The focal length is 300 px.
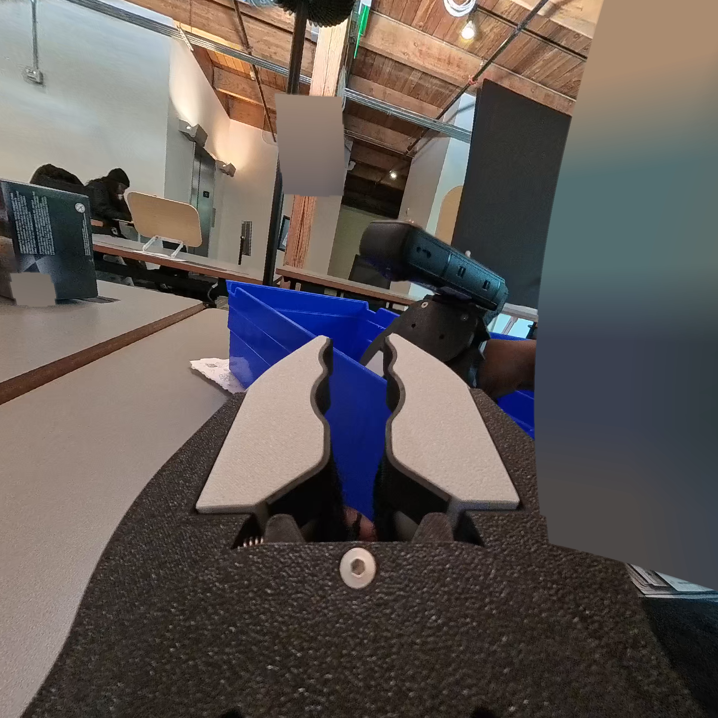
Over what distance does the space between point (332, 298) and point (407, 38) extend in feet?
15.008

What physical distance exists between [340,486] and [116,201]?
4.357 m

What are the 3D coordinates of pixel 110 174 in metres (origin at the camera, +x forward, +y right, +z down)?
(3.311, -2.735, -2.024)

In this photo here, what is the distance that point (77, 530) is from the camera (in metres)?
0.150

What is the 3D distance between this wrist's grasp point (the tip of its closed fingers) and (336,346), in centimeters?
31.0

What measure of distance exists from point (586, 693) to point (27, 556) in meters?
0.206

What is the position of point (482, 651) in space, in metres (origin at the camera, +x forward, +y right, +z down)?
(0.041, 0.017, 0.040)

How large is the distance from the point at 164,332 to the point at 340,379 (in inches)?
15.16

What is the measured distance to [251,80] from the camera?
16.218 ft

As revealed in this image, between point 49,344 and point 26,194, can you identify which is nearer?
point 49,344

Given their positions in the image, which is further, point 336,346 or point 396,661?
point 336,346

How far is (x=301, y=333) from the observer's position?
0.731ft

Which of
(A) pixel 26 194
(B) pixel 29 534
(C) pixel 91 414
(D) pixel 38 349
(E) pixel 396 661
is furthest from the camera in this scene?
(A) pixel 26 194

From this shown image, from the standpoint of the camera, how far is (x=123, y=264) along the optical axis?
161.5 centimetres

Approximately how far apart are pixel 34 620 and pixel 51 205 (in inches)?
18.90

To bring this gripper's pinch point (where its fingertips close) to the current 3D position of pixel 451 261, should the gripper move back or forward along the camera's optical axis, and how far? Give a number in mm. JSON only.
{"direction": "forward", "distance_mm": 39}

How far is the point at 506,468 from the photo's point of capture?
7.0 cm

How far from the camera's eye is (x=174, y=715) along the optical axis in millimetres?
37

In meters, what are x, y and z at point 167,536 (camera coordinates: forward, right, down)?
(0.058, -0.037, 0.034)

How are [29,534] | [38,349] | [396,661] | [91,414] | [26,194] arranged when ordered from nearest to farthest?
1. [396,661]
2. [29,534]
3. [91,414]
4. [38,349]
5. [26,194]

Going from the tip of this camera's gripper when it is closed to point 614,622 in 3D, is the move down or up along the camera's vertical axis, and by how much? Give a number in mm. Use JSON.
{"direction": "down", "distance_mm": 50}

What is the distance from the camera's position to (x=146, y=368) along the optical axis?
12.92 inches

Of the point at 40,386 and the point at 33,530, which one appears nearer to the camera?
the point at 33,530

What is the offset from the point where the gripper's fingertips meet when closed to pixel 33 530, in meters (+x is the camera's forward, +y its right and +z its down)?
(0.001, -0.157, 0.092)

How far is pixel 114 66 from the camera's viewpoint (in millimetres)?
3527

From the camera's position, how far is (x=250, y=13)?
10.940 ft

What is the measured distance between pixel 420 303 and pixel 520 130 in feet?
2.164
